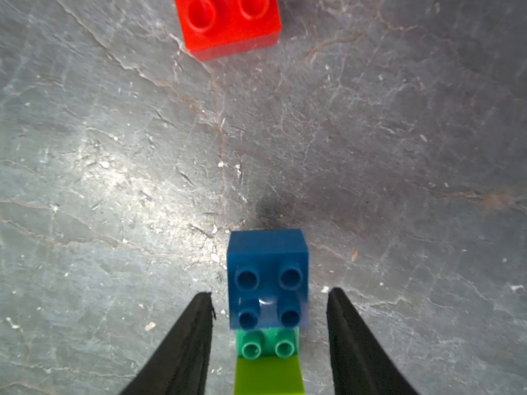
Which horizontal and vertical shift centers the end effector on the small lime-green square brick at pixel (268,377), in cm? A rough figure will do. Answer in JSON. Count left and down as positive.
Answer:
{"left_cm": 0, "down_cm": 4}
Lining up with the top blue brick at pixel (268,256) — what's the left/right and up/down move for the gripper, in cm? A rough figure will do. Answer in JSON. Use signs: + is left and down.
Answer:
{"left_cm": 0, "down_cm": -2}
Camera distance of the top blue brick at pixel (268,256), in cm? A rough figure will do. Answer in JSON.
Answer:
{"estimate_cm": 10}
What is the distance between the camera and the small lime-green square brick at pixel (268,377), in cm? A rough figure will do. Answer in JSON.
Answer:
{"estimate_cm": 12}
